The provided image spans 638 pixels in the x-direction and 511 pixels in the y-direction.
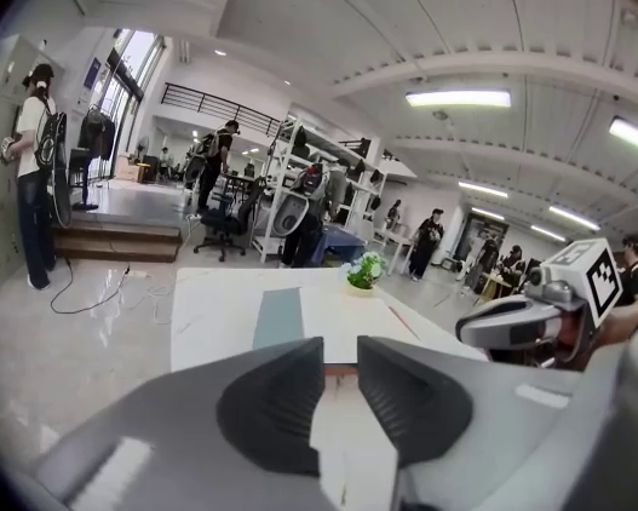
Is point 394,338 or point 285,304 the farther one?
point 285,304

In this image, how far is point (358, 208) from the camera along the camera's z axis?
3.723 m

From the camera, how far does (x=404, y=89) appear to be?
71.33 inches

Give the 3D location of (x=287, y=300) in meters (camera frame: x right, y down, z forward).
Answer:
(-0.064, 0.092, 0.367)

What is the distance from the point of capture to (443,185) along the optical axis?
431.8cm

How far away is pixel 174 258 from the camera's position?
69.80 inches

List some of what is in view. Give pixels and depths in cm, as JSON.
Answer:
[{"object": "notebook", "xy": [317, 316], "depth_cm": 32.9}]

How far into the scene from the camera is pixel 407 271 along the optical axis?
12.758 feet

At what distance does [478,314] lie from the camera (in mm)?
150

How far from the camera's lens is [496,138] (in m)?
1.751

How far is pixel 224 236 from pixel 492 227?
685.2 cm

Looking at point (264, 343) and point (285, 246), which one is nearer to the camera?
point (264, 343)

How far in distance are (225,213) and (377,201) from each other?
252.2cm

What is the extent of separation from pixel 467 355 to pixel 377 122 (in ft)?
13.449

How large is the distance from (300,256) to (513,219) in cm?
619.2

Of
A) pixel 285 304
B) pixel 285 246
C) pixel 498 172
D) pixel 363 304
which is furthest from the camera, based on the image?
pixel 498 172

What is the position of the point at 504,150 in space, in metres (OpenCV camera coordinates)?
(3.007, -1.753, 1.842)

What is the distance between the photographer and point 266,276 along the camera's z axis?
0.598 m
